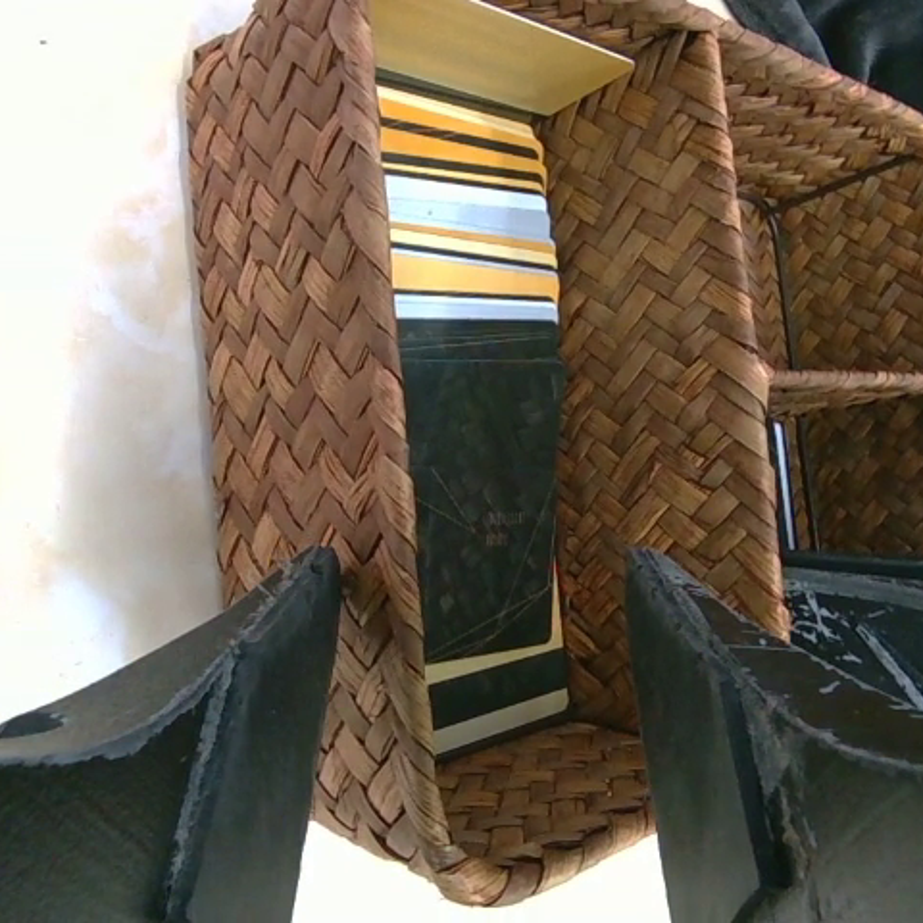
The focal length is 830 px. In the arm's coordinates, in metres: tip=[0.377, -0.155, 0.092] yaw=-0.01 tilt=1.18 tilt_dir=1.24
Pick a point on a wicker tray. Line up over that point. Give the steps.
Wicker tray: pixel (793, 202)
Where the gripper would land: (296, 586)
Gap right in the picture ≈ 0.203 m
Gap up in the picture ≈ 0.163 m
Picture right, in the arm's axes = (cos(yaw), sin(yaw)) = (cos(-0.01), sin(-0.01)) = (1.000, -0.010)
Picture up, in the arm's axes = (-sin(yaw), cos(yaw)) = (0.010, 1.000)
Move = gap right · picture right + gap up · picture up = 0.203 · (1.000, -0.010) + 0.163 · (0.010, 1.000) = (0.205, 0.161) m
New position = tip + move = (0.377, -0.155) + (0.205, 0.161) = (0.582, 0.006) m
Length of the move = √(0.205² + 0.161²) = 0.261 m
Lined up before the move (within 0.02 m)? 0.261 ≥ 0.02, so no
